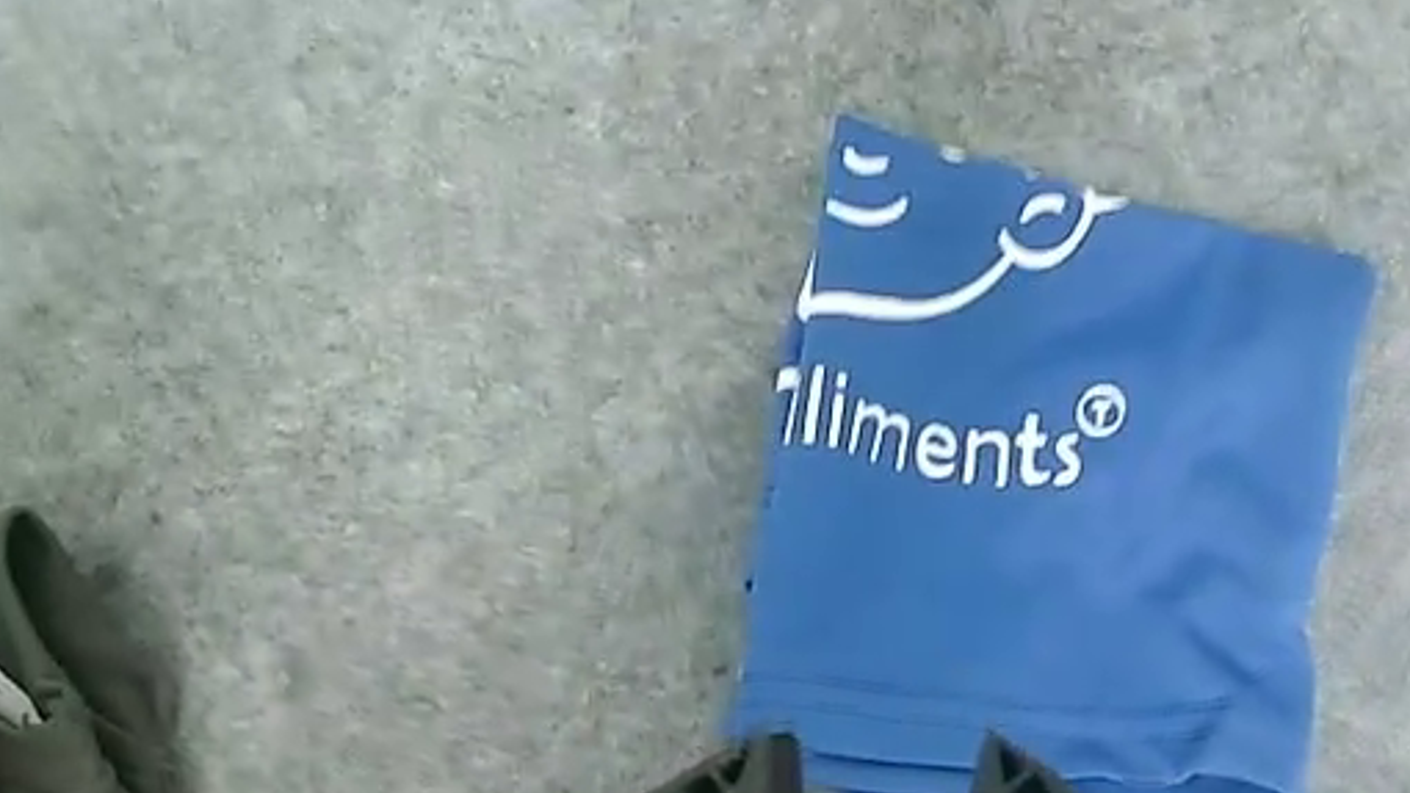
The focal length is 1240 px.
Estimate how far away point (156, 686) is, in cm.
30.1
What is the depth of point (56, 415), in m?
0.307
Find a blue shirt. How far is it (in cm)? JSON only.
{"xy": [1063, 402], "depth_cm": 32.5}
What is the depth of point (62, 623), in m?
0.295
